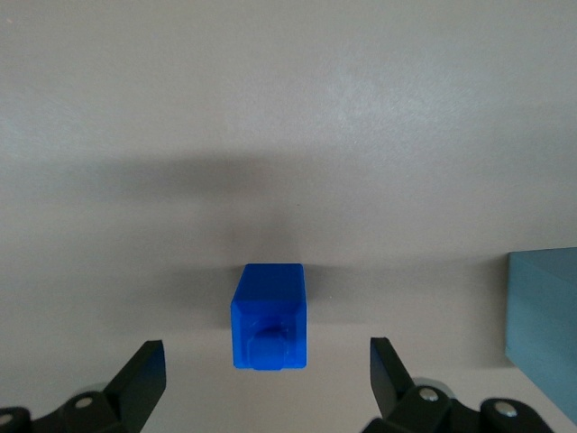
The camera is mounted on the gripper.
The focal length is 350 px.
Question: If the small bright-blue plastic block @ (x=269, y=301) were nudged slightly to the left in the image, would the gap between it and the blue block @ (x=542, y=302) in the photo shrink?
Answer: no

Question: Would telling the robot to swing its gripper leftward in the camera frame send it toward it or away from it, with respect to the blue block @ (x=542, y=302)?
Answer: away from it

